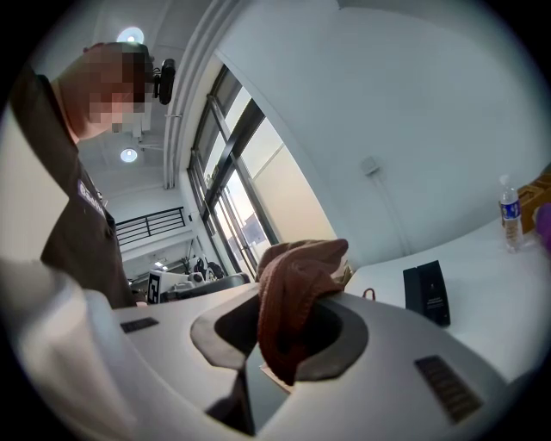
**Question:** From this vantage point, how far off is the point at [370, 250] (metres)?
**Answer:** approx. 0.683 m

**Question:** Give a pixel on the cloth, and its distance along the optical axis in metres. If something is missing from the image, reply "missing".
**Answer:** [294, 294], 0.075 m

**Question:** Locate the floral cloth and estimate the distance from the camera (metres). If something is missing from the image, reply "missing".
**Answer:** missing

